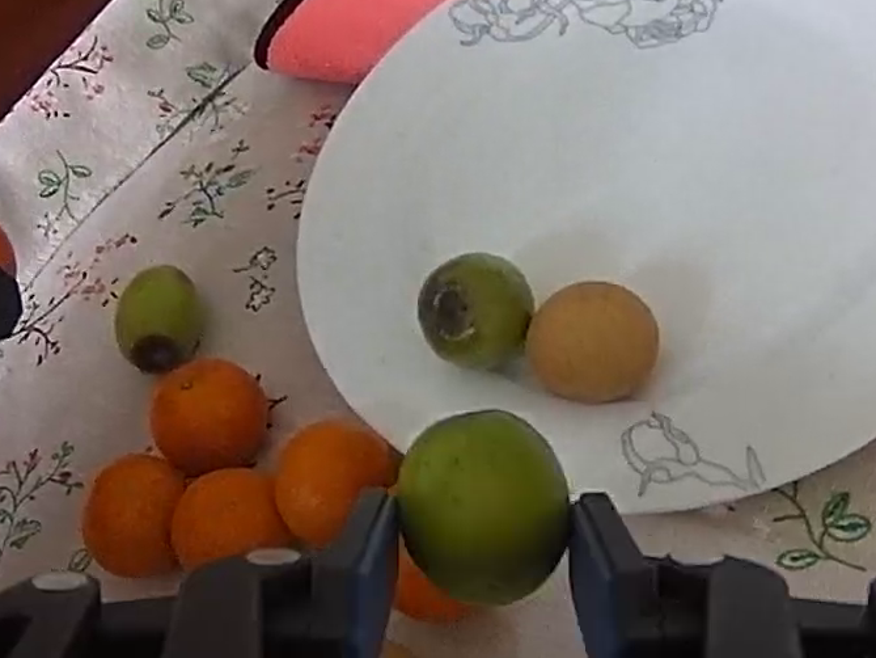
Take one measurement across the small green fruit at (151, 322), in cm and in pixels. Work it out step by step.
True span: about 2.9 cm
Endpoints: (116, 340), (200, 298)
Span in the image = sqrt((200 - 116)^2 + (340 - 298)^2) = 94 px
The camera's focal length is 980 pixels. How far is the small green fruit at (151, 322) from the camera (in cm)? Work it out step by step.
Depth = focal length * true span / span in the image = 980 * 2.9 / 94 = 30.2 cm
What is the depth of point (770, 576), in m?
0.092
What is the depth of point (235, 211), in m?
0.331
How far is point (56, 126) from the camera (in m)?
0.374
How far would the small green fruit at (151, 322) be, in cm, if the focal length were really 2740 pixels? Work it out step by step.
Depth = focal length * true span / span in the image = 2740 * 2.9 / 94 = 84.5 cm
